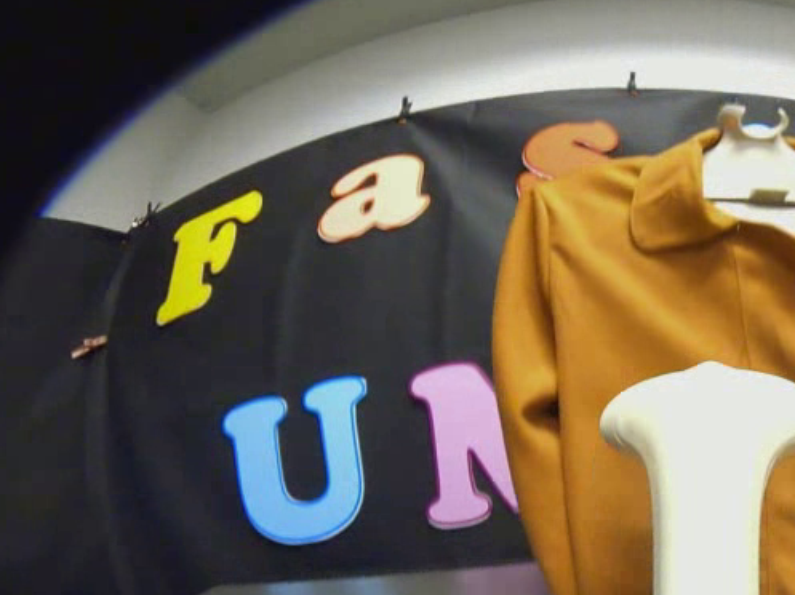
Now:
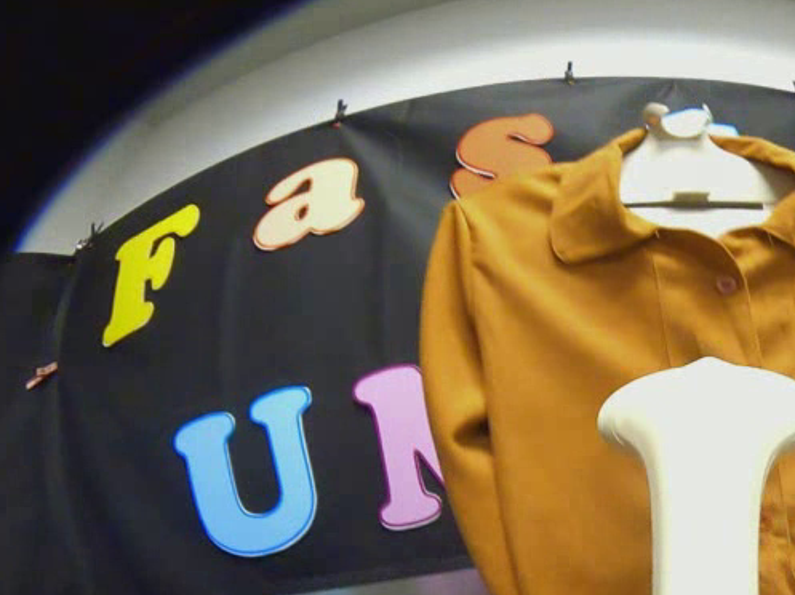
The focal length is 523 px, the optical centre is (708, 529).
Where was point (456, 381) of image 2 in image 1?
[528, 359]
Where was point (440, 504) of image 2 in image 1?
[491, 503]
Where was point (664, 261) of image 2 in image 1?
[744, 254]
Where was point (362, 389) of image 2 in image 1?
[419, 384]
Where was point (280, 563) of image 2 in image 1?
[321, 553]
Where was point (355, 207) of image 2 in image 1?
[421, 204]
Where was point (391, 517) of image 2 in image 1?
[439, 515]
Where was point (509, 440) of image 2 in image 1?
[578, 422]
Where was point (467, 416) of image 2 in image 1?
[538, 395]
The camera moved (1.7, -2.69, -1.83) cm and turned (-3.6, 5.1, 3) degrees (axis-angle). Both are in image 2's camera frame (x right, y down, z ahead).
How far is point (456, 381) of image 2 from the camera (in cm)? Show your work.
In image 1: (528, 359)
Lens distortion: too large to triangulate
Depth by eye ≈ 32.0 cm
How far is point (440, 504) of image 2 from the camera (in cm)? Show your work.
In image 1: (491, 503)
Lens distortion: too large to triangulate
Depth by eye ≈ 81.5 cm
